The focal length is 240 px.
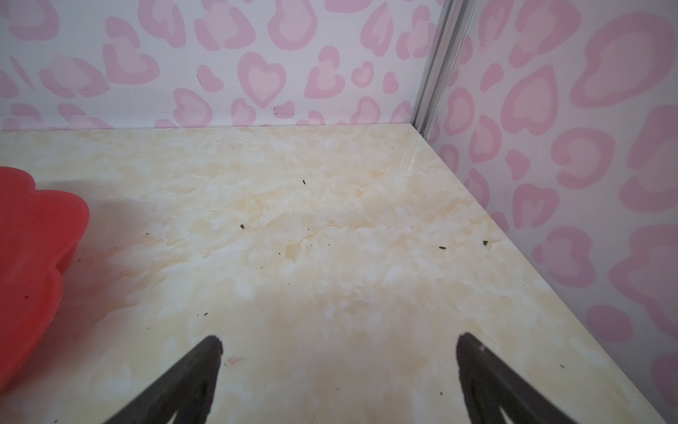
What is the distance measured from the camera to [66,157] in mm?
294

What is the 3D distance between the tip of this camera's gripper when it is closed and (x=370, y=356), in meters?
0.098

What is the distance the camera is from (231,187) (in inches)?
11.20

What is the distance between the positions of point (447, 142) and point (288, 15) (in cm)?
32.3

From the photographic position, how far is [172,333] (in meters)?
0.172

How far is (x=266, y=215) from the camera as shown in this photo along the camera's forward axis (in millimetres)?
259

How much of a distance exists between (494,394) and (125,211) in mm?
320

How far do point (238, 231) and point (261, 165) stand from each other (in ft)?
0.359

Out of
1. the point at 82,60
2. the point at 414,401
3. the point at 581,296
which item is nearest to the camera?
the point at 414,401

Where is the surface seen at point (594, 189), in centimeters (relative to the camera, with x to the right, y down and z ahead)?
(26.4, -2.2, 24.3)

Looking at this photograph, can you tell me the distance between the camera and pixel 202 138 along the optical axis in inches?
13.75

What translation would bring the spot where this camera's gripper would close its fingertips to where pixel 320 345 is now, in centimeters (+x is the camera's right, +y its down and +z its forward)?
(-1.1, 4.2, 8.3)

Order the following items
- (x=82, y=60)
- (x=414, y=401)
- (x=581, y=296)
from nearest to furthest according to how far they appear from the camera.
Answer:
(x=414, y=401) → (x=581, y=296) → (x=82, y=60)

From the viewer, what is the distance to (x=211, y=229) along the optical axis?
239 mm

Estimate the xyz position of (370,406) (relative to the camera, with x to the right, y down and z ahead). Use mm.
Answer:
(22, 119, 155)

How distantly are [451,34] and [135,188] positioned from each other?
0.483 m

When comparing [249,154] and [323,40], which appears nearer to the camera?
[249,154]

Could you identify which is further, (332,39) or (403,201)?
(332,39)

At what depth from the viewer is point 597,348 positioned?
194 mm

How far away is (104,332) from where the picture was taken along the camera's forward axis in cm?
16.8

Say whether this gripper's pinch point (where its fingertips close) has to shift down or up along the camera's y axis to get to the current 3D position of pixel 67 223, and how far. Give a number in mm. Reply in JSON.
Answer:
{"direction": "up", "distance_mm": 43}

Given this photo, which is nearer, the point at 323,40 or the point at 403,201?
the point at 403,201

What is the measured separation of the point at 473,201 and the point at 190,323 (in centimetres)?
32.7

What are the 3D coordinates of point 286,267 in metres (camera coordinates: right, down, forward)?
(-0.046, 0.048, 0.218)

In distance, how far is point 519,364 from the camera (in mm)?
180

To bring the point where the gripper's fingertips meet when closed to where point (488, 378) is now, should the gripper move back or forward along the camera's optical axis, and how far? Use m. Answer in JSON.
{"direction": "back", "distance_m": 0.020}

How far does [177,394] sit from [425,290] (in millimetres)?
194
